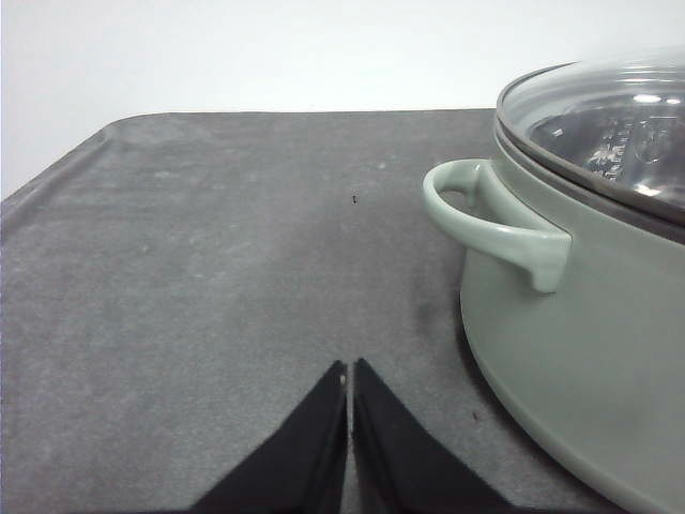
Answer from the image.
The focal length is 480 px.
Operator: How far does the point at (567, 205) lie from the point of view of this shot?
Robot: Roughly 0.167m
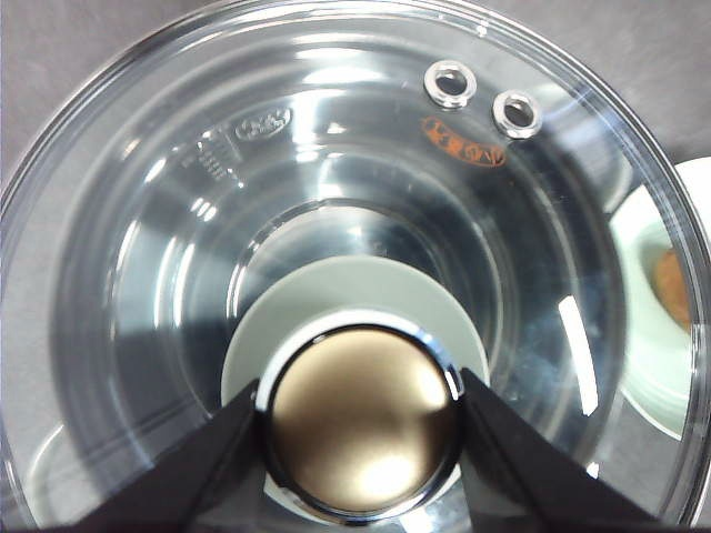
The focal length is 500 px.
Operator: How far does the point at (246, 345) lie from the point of view of this shot?
Robot: Roughly 0.120m
